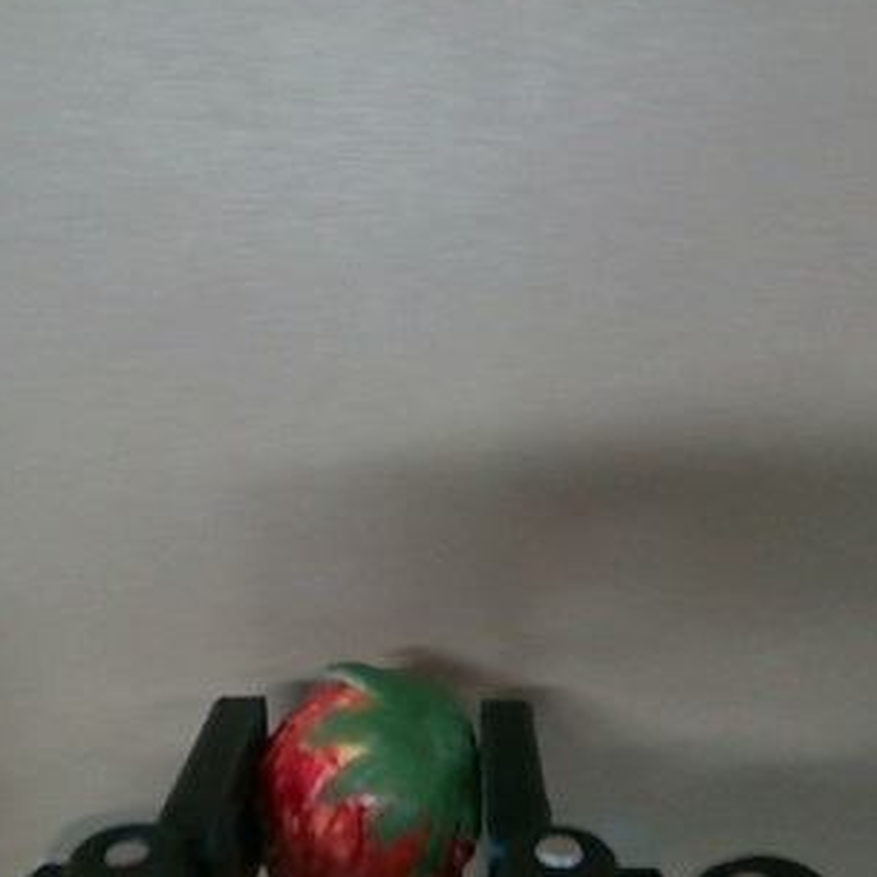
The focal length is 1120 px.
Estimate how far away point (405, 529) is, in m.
0.169
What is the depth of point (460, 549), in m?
0.168
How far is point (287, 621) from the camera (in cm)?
17.2
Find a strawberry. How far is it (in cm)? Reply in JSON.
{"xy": [364, 838], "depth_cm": 13.0}
